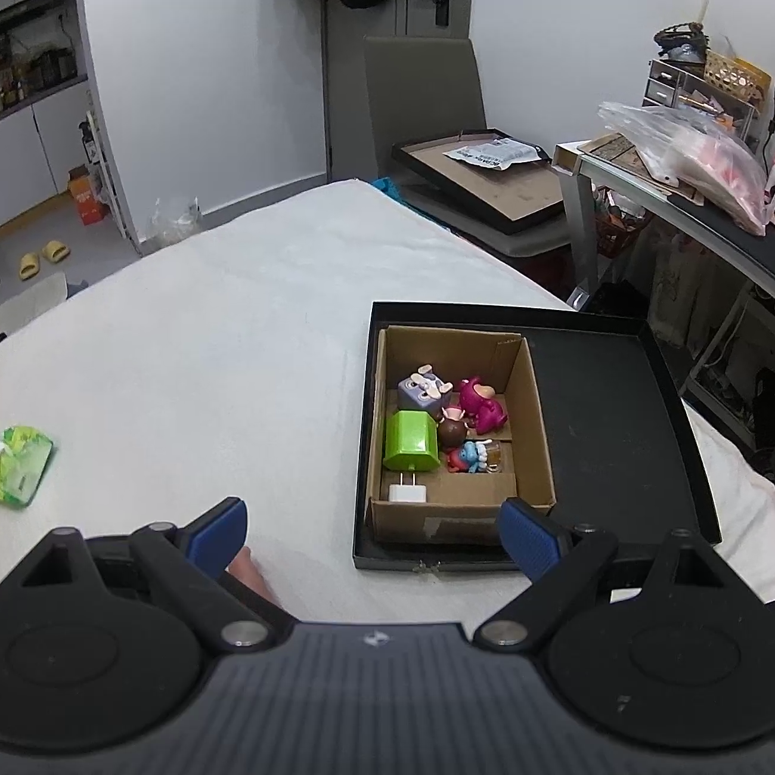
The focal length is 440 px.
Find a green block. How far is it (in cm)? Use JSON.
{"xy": [410, 442], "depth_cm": 41.5}
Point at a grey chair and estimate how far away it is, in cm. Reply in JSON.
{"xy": [422, 102], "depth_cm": 92.2}
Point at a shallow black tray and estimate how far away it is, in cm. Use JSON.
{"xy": [619, 418], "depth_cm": 49.3}
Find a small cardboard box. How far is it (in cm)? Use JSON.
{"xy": [532, 412], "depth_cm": 40.0}
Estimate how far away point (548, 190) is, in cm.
92.0
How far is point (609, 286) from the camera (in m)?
0.923
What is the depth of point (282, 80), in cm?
139.4
